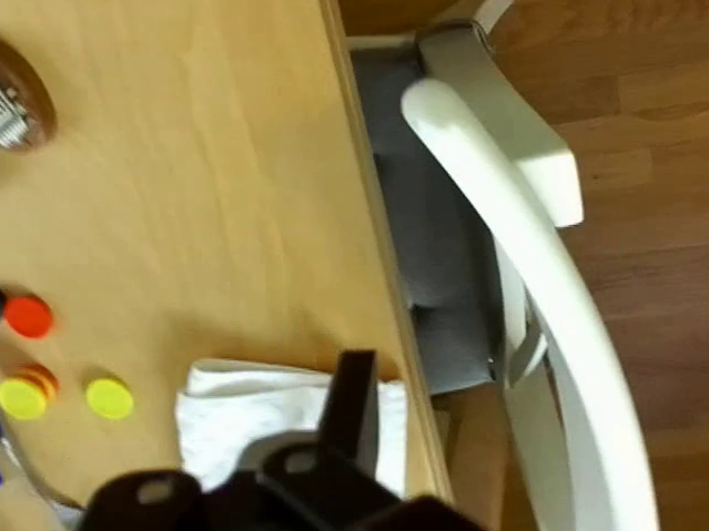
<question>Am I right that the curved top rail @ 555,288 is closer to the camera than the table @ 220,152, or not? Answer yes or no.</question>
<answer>Yes</answer>
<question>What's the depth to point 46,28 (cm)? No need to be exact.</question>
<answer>Approximately 51 cm.</answer>
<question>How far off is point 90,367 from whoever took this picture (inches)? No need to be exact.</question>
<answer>24 in.</answer>
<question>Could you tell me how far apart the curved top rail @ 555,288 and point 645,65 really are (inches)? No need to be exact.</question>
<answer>The distance is about 39 in.</answer>
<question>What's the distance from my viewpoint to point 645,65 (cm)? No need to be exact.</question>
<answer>It's about 116 cm away.</answer>
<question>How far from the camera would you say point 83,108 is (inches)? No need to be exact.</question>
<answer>Roughly 21 in from the viewpoint.</answer>
